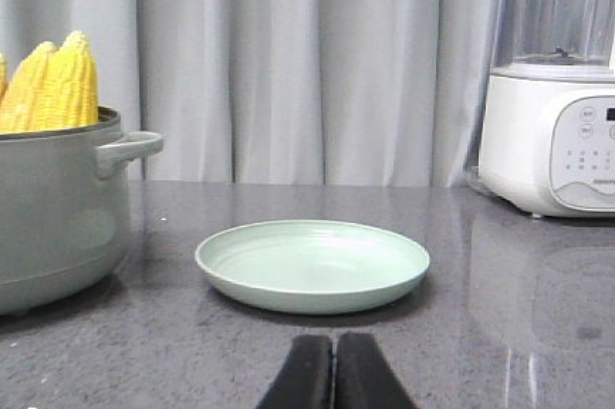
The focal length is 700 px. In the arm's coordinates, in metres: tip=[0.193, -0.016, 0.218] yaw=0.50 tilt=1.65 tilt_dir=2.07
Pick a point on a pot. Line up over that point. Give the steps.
Pot: at (3, 225)
Going straight down, the gripper lands: below the image
Offset right in the image: about -0.214 m
Offset up in the image: about 0.343 m
Image right, in the arm's axes = (cos(yaw), sin(yaw)) = (cos(0.50), sin(0.50)) = (0.878, 0.479)
Image up, in the arm's axes = (-sin(yaw), cos(yaw)) = (-0.479, 0.878)
Move = offset right * image right + offset up * image up = -0.214 * (0.878, 0.479) + 0.343 * (-0.479, 0.878) = (-0.352, 0.199) m
Target = tip + move = (0.193, -0.016) + (-0.352, 0.199) = (-0.159, 0.183) m
Distance to move = sqrt((-0.352)^2 + 0.199^2) = 0.404 m
Lined up before moving (within 0.02 m)? 0.404 >= 0.02, so no
